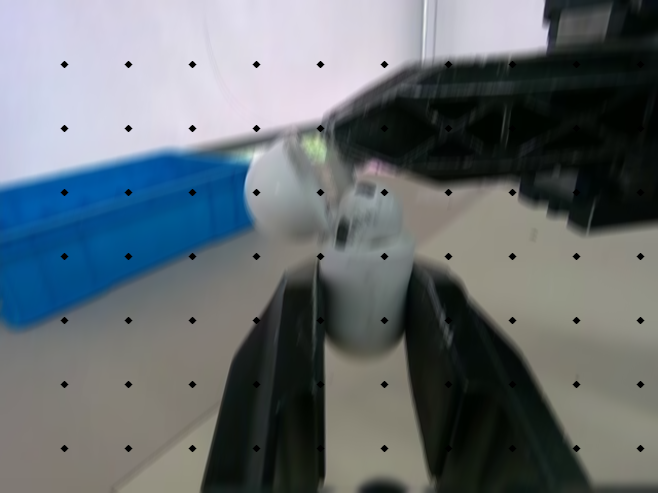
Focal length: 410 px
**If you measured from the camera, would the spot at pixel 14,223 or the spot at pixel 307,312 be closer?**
spot at pixel 307,312

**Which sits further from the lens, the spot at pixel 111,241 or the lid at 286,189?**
spot at pixel 111,241

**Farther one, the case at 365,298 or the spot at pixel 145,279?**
spot at pixel 145,279

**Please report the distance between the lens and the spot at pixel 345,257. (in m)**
0.077

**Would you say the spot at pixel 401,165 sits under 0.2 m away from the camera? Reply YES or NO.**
YES

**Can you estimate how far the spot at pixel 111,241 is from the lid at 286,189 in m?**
0.364

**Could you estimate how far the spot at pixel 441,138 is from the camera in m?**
0.079

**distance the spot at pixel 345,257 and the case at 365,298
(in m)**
0.009

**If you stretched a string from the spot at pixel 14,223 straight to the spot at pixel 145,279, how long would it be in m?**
0.190

